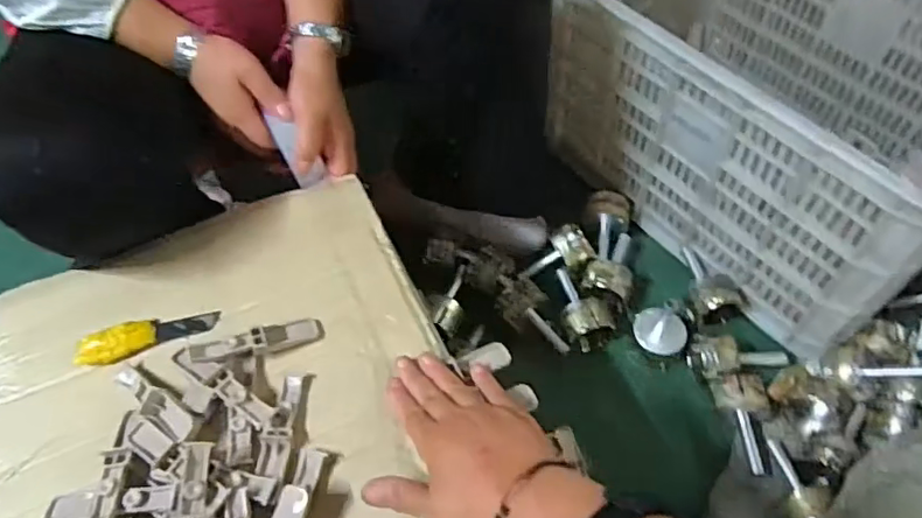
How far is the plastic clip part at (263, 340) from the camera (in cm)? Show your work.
Edges: (188, 353), (323, 330)
Physical span across the view ≈ 10.9 cm
Span in the image = √((323 − 188)² + (353 − 330)²) = 137 px
Focal length ≈ 650 px
Depth = focal length × physical span / span in the image = 650 × 10.9 / 137 = 51.7 cm
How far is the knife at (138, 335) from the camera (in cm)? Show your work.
Edges: (75, 360), (219, 311)
Physical span across the view ≈ 12.7 cm
Span in the image = √((219 − 75)² + (360 − 311)²) = 152 px
Depth = focal length × physical span / span in the image = 650 × 12.7 / 152 = 54.3 cm
